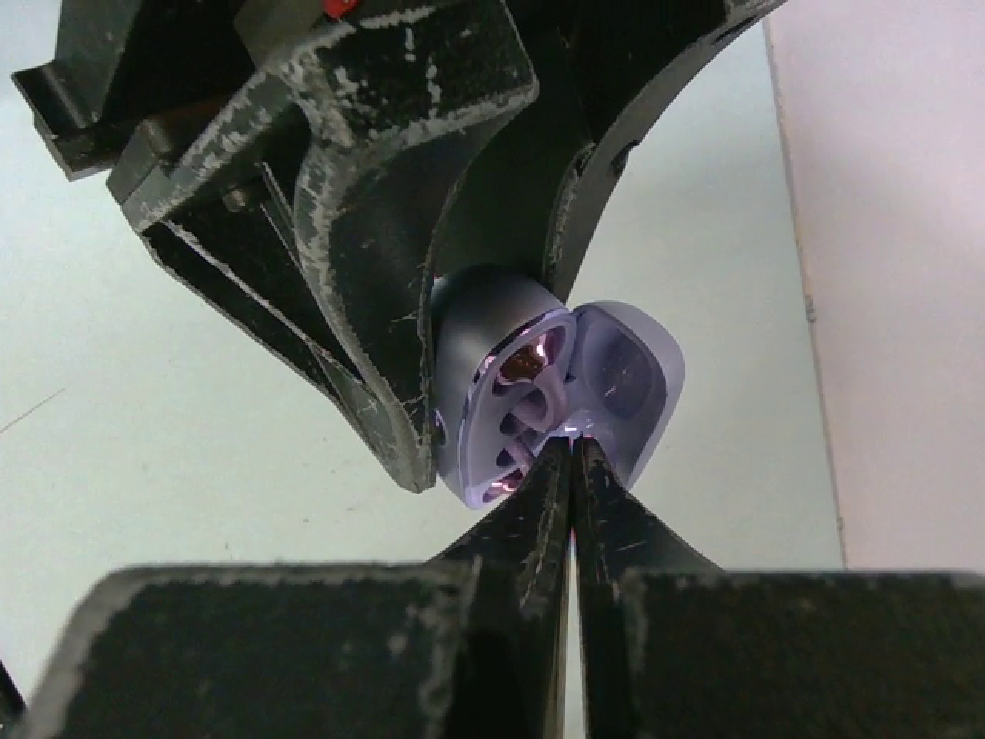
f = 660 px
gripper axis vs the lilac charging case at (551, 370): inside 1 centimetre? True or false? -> False.
